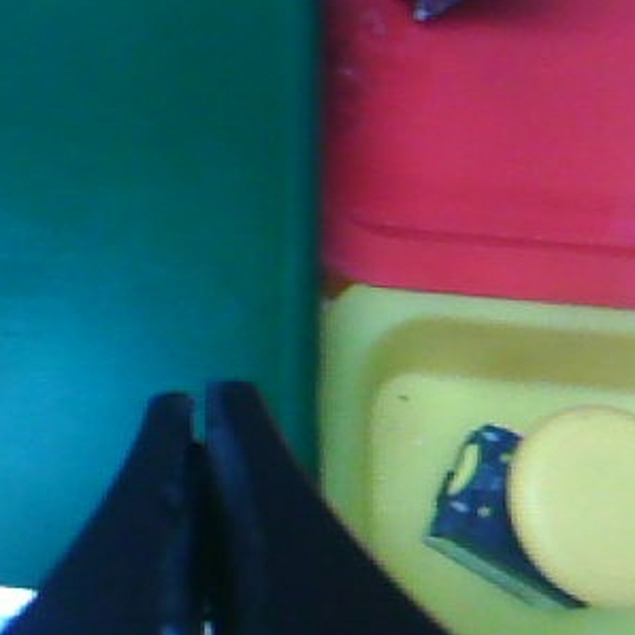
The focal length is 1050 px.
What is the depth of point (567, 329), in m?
0.267
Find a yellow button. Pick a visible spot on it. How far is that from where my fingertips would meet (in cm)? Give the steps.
Where the fingertips would meet: pixel (220, 474), depth ≈ 11.7 cm
Yellow button: pixel (606, 493), depth ≈ 20.6 cm
Ahead = object depth - fingertip depth = 20.6 - 11.7 = 8.9 cm
Right of the fingertips ≈ 7.7 cm
Down from the fingertips ≈ 2.8 cm
Distance = √(ahead² + right² + down²) = √(8.9² + 7.7² + 2.8²) = 12.1 cm
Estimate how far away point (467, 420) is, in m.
0.287
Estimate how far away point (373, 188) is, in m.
0.305
